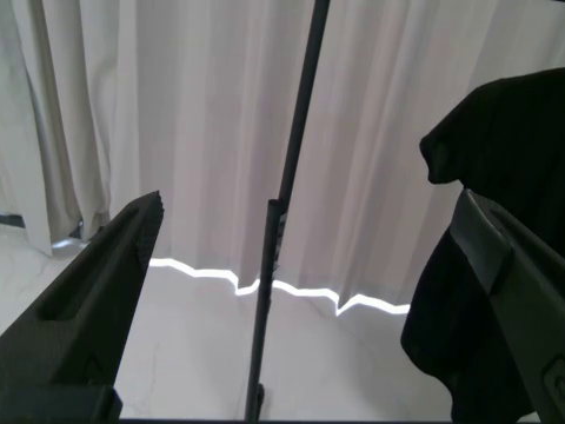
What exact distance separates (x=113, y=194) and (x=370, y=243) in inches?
41.64

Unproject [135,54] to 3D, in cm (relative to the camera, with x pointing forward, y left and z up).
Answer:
(127.6, 49.7, 53.2)

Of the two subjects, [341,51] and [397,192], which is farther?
[397,192]

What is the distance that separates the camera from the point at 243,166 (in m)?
1.45

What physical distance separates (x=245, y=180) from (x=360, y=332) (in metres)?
0.74

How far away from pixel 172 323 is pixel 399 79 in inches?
45.78

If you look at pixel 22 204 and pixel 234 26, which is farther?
pixel 22 204

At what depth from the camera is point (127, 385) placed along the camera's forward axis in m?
1.13

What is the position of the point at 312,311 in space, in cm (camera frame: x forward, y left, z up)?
(153.5, -12.0, -40.4)

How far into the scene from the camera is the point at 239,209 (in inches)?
60.07

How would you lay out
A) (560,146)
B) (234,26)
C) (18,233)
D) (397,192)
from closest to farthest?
(560,146) → (234,26) → (397,192) → (18,233)

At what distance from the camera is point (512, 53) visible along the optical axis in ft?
3.85

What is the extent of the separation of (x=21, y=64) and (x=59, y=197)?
0.52 meters

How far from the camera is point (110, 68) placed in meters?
1.32

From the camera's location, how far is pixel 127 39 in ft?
4.12

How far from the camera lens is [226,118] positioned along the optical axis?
1383mm

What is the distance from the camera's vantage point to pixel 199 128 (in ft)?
4.65

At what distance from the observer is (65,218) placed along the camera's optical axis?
1614 millimetres

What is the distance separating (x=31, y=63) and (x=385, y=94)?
4.027 ft

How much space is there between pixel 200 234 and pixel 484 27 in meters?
1.25

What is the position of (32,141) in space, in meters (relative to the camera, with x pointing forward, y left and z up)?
(1.411, 0.946, 0.265)

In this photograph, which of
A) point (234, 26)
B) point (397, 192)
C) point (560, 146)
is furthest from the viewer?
point (397, 192)

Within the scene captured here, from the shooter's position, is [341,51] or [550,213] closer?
[550,213]
